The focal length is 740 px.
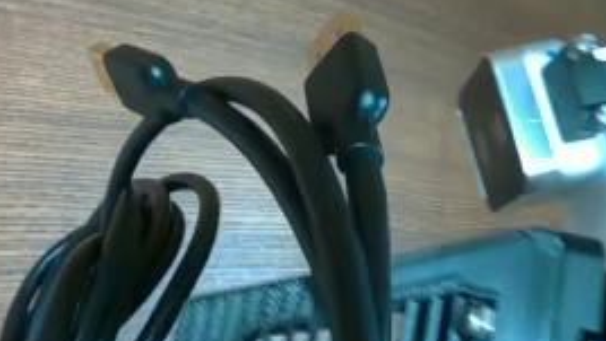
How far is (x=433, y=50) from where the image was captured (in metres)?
0.54

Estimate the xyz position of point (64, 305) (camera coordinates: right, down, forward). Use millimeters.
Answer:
(-48, 28, 155)

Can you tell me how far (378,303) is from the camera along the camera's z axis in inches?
3.88

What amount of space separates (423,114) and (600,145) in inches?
13.28

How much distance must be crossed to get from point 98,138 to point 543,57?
0.771 feet

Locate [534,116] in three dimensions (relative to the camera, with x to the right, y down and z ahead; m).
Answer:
(0.062, -0.014, 0.190)

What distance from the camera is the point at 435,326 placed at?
0.15 meters

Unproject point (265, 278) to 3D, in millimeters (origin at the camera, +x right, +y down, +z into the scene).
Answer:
(-20, 61, 420)

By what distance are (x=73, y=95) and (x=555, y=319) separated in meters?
0.27

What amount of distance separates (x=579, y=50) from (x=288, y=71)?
0.26m

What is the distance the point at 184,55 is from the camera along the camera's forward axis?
1.300ft

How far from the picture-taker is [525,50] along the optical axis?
0.640ft

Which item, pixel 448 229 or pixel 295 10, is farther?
pixel 448 229

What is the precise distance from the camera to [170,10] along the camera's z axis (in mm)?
392

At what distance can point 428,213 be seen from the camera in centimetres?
51.8

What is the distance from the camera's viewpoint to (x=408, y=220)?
50.2 cm

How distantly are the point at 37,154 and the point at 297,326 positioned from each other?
0.22 m

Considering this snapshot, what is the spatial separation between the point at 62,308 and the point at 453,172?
417 millimetres

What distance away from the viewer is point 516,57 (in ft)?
0.64
